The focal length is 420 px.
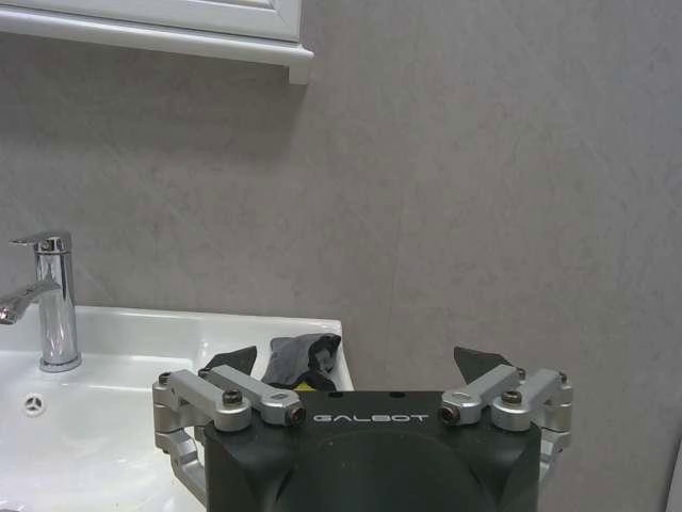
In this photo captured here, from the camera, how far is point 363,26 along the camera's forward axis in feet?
1.951

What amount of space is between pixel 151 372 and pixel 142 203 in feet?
0.809

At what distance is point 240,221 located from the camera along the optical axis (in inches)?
24.91

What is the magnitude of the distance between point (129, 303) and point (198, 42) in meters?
0.390

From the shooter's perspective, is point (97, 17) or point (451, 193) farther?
point (451, 193)

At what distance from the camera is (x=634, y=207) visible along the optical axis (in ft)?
2.169

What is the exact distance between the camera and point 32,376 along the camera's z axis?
21.14 inches

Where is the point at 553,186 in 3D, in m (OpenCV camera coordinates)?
(0.344, -0.116, 0.648)

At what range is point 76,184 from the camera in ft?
1.955

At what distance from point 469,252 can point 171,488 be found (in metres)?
0.531

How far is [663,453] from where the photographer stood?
2.410ft

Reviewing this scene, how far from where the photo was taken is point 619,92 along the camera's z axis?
0.631 m

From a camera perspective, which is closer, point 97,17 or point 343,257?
point 97,17

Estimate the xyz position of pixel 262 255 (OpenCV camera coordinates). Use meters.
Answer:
(-0.113, -0.006, 0.646)

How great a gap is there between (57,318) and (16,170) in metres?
0.226

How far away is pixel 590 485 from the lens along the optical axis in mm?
748

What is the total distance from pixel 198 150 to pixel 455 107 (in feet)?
1.276

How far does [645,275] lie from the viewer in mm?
680

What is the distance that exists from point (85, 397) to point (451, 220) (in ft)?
1.873

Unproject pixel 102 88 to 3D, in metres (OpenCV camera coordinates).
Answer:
(-0.328, -0.242, 0.578)

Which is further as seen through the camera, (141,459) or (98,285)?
(98,285)
